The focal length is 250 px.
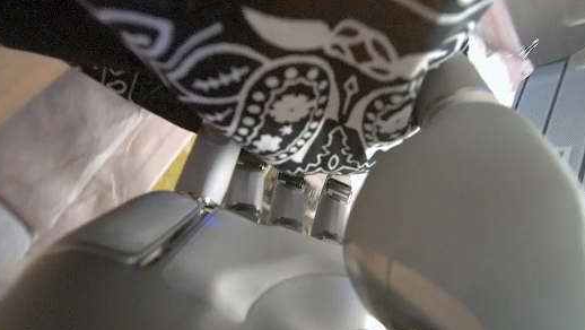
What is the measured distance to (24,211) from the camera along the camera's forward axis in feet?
1.12

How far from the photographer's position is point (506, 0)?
1.42 m

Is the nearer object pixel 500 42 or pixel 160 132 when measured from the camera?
pixel 160 132

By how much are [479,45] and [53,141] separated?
889 millimetres

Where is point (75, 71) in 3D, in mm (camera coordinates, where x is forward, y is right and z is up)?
(352, -275, 110)

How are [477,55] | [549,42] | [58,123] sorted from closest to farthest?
[58,123] < [477,55] < [549,42]

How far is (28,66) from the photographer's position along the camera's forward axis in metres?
0.28

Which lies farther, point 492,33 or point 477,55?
point 492,33

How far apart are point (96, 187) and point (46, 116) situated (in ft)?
0.31

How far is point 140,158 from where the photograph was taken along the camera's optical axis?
0.38 metres

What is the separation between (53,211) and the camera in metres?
0.35

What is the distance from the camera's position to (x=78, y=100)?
0.35 metres

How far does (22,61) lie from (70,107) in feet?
0.30

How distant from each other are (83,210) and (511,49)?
1.18 m

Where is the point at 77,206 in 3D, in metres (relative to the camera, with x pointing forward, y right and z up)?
(0.363, -0.282, -0.051)

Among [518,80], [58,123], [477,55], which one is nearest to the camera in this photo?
[58,123]

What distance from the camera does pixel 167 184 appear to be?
39.5cm

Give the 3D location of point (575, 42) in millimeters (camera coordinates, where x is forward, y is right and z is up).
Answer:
(1390, 1755, 704)

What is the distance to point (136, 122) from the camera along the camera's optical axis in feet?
1.24

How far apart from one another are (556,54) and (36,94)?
2411 mm

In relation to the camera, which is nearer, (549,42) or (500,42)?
(500,42)

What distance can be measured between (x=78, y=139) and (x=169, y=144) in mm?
102

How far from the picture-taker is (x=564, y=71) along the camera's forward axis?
1449mm
